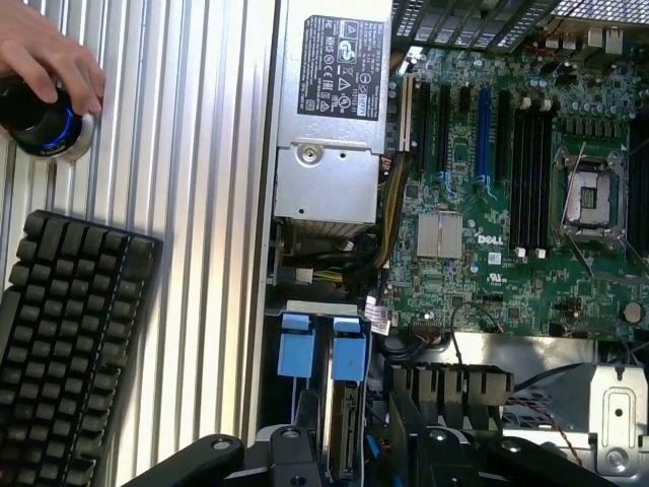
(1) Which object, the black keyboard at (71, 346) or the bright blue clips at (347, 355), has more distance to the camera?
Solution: The black keyboard.
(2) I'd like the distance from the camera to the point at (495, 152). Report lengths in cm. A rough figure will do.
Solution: Approximately 40 cm.
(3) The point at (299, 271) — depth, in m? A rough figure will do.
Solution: Approximately 0.30 m.
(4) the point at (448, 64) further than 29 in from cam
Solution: No.
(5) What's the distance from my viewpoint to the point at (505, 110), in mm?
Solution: Approximately 392 mm.
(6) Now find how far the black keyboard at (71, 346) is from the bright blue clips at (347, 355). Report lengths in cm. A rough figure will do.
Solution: Approximately 27 cm.
